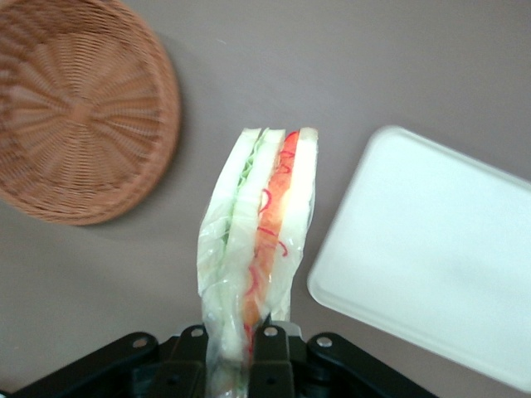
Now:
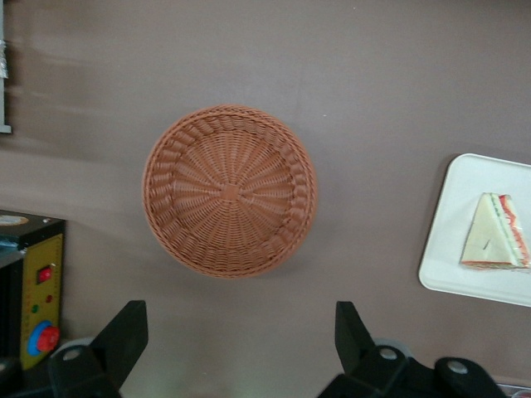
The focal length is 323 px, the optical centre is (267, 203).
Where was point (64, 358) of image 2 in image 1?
on the gripper
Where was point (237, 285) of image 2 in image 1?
[74, 240]
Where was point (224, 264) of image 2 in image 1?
[47, 203]
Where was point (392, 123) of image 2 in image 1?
[306, 69]
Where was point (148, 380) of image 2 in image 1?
out of view
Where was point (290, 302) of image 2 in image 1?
[137, 278]
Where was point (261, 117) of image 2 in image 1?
[118, 9]
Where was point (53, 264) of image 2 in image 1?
out of view
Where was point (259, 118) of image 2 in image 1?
[114, 10]
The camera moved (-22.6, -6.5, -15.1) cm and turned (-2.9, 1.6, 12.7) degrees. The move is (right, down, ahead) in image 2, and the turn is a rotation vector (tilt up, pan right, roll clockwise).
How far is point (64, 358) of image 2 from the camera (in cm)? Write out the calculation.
Match in image 1: it moves with the camera, so can't triangulate
Depth ≈ 10.1 cm
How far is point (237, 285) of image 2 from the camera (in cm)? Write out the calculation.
Match in image 1: (74, 240)
Lens distortion: small
Corrected for the turn = (74, 240) rotated by (2.9, -1.6, -12.7) degrees = (74, 267)
Parallax in x = 74 - 237 = -163 px
Pixels from centre = 74 - 267 = -193 px
Depth = (focal length * move right - pixels from centre * move ahead) / parallax = (323 * (-22.6) - (-193) * (-15.1)) / (-163) = (-7299.8 - 2914.3) / (-163) = -10214.1 / (-163) = 62.7 cm
